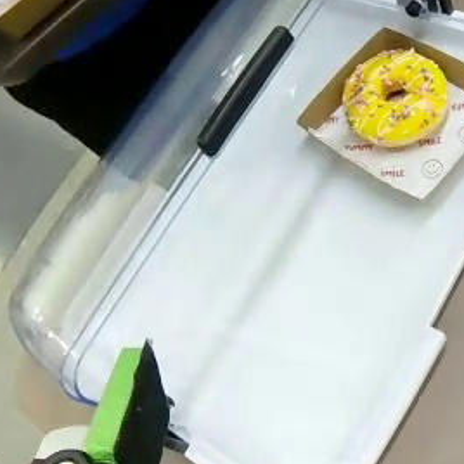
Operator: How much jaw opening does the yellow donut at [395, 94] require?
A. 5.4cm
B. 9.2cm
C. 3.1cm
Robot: B.
